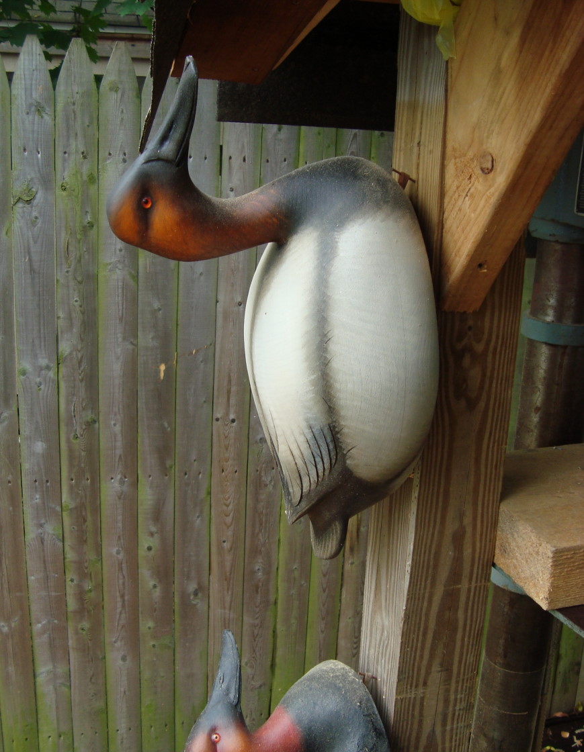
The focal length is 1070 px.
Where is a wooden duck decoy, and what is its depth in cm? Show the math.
Pixel: (311, 314)
Edges: (187, 62), (397, 483)
Size in pixels = sqrt((397 - 187)**2 + (483 - 62)**2) = 470 px
Real size ~ 38.0 cm
Depth = focal length * real size / size in pixels = 1070 * 38.0 / 470 = 86.5 cm
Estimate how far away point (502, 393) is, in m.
0.963
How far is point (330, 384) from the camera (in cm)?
85.6
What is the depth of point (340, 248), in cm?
84.8
